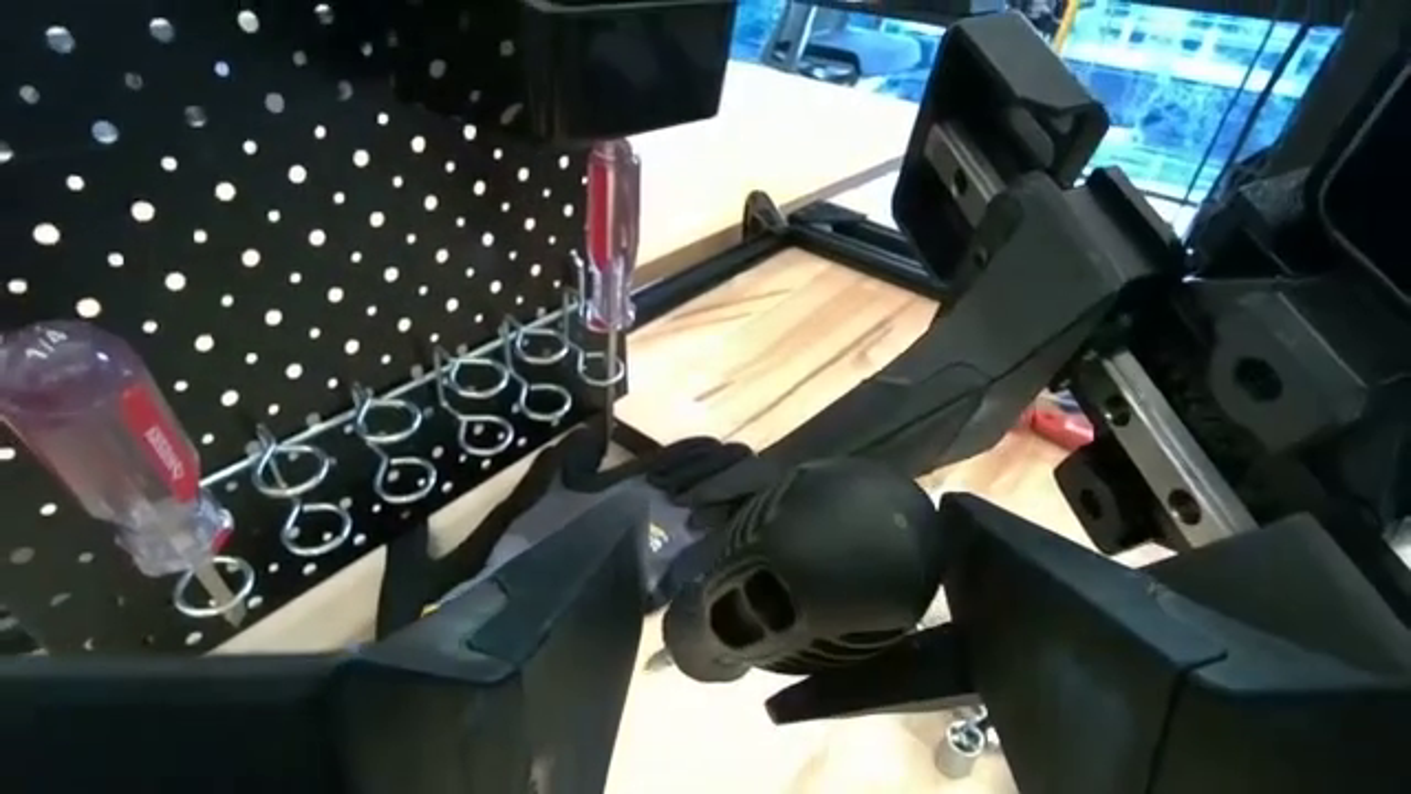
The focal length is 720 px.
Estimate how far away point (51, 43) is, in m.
0.202
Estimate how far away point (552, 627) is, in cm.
6.8
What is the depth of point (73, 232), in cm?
22.2
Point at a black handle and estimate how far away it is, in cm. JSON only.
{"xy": [808, 574], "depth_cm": 9.6}
